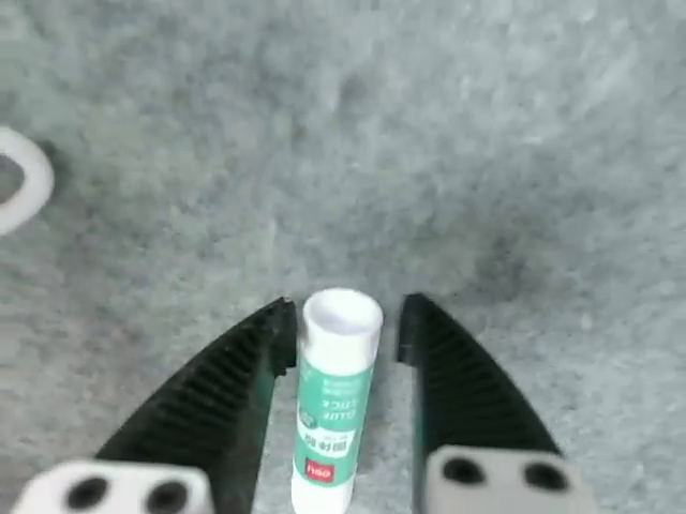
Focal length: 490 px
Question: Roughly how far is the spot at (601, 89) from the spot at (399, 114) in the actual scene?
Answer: Approximately 4.0 centimetres.

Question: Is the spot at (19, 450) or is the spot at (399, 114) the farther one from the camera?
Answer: The spot at (19, 450).

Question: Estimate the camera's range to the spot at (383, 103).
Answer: Approximately 10.2 centimetres.

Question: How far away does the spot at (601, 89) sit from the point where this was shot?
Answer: Approximately 9.8 centimetres.

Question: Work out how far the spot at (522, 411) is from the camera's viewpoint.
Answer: Approximately 9.1 centimetres.

